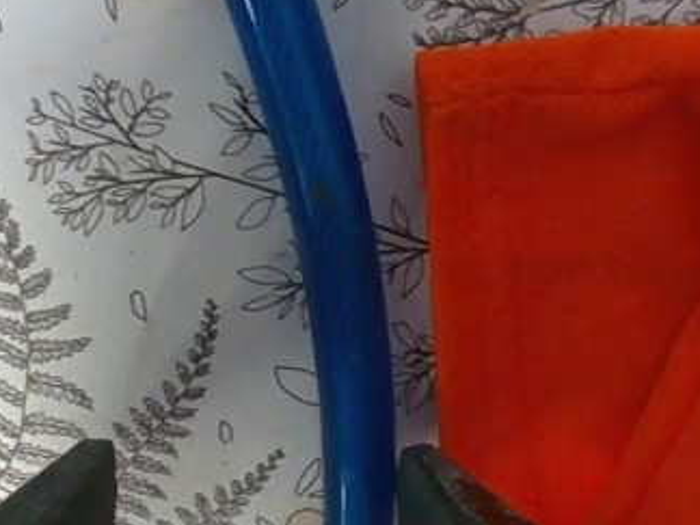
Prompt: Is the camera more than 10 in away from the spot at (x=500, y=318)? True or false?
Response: False.

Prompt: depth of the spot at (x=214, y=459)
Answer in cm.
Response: 15.5 cm.

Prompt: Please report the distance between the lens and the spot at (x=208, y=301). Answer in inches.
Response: 5.8 in.

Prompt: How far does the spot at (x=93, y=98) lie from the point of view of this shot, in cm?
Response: 13.9 cm.

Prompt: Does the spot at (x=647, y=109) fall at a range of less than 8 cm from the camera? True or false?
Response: False.

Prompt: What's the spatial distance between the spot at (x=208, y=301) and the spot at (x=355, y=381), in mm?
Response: 27 mm.

